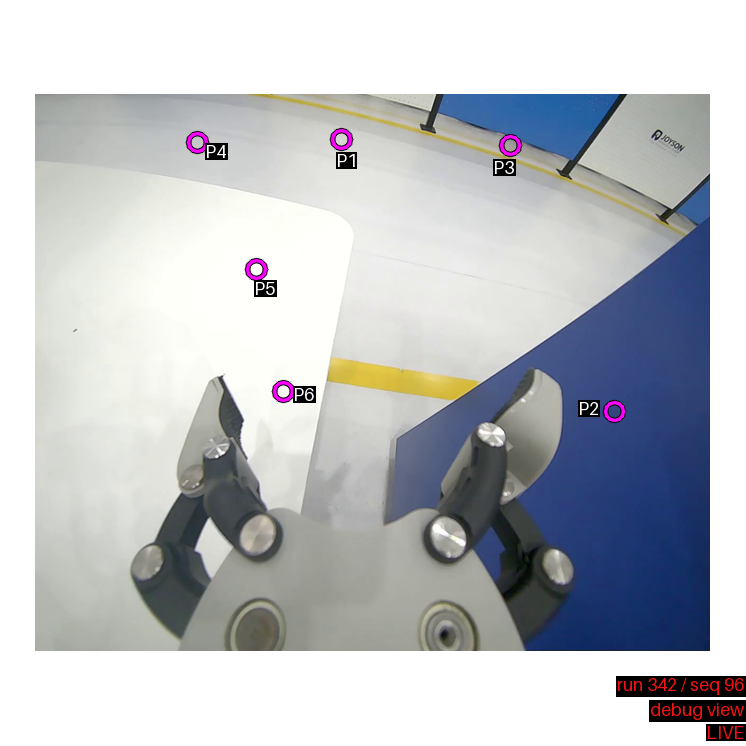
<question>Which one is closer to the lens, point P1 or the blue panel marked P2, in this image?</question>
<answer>Of point P1 and the blue panel marked P2, the lower depth value goes to the blue panel marked P2.</answer>
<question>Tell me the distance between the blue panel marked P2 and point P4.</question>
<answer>A string stretched from the blue panel marked P2 to point P4 would measure 211.6 centimetres.</answer>
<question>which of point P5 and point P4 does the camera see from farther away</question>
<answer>Of point P5 and point P4, the one farther from the camera is point P4.</answer>
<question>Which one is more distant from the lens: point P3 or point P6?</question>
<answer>Between point P3 and point P6, the object deeper in the scene is point P3.</answer>
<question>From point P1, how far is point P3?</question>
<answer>Between point P1 and point P3, the distance is 158.2 centimetres.</answer>
